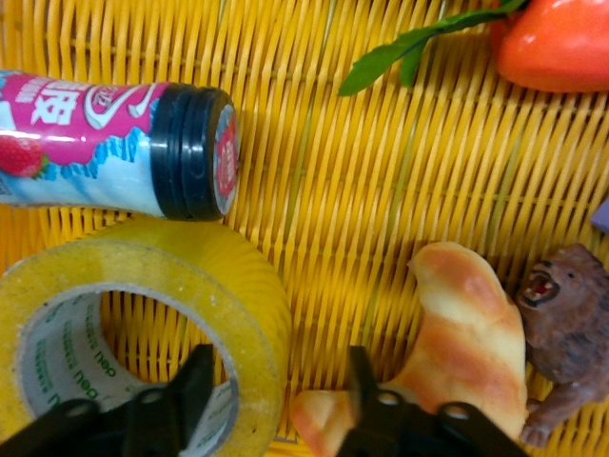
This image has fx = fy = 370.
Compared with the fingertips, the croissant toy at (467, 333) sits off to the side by 0.07 m right.
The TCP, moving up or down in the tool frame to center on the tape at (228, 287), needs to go 0.05 m up.
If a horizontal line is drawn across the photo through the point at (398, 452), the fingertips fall above it.
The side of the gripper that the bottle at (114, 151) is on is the left.
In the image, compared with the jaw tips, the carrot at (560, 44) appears higher.
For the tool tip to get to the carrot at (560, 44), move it 0.09 m right, 0.12 m up and 0.04 m back.
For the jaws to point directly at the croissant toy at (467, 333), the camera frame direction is up.
